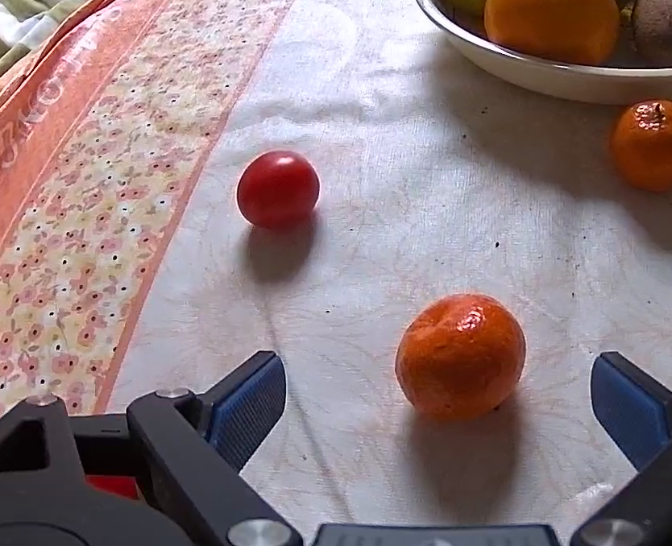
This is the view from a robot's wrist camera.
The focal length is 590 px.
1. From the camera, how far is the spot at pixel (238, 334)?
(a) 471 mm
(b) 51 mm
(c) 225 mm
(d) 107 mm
(c) 225 mm
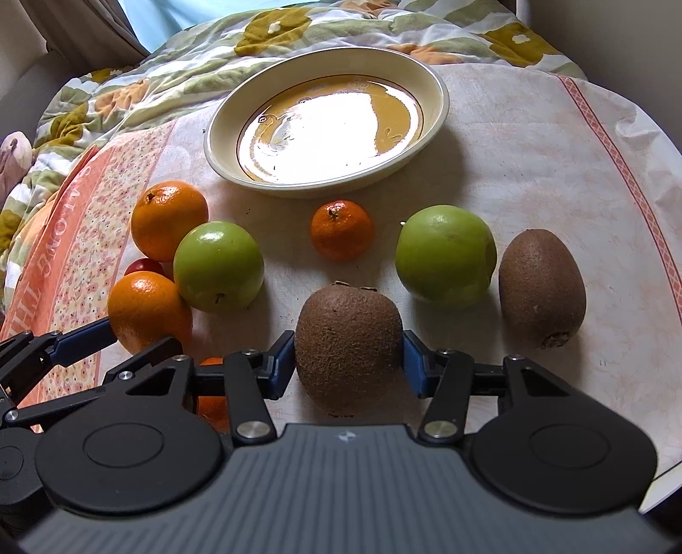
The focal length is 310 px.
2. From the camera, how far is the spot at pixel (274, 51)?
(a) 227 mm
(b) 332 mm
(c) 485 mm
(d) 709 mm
(d) 709 mm
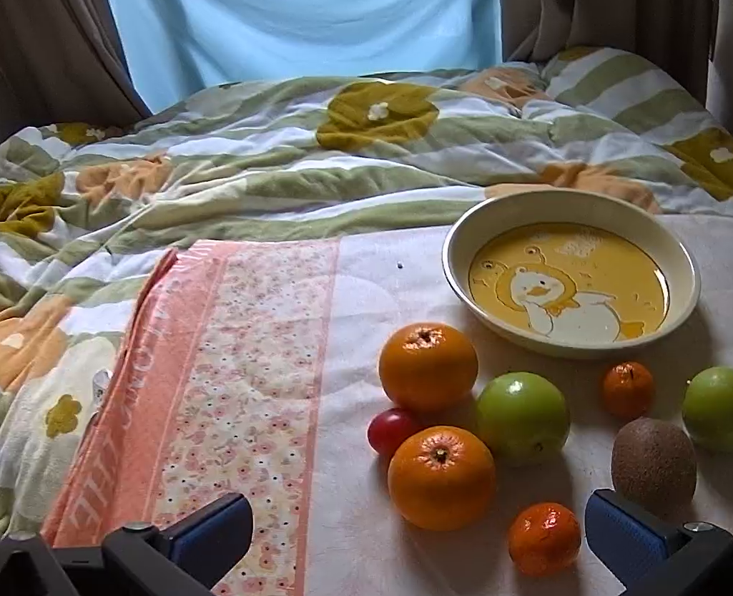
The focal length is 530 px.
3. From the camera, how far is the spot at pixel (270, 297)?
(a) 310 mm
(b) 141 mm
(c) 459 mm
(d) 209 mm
(c) 459 mm
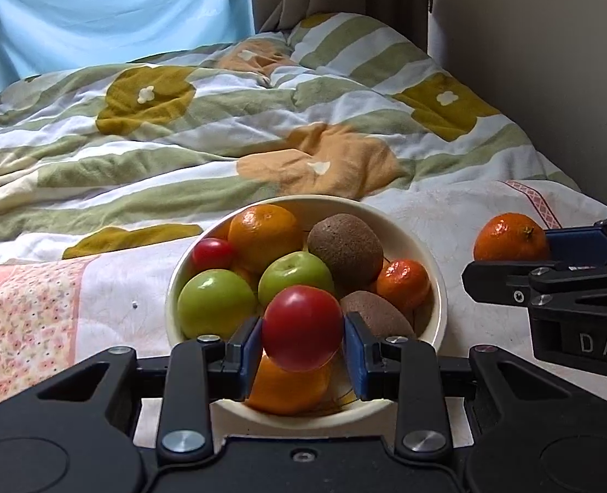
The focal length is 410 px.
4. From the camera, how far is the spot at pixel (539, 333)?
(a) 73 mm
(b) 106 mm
(b) 106 mm
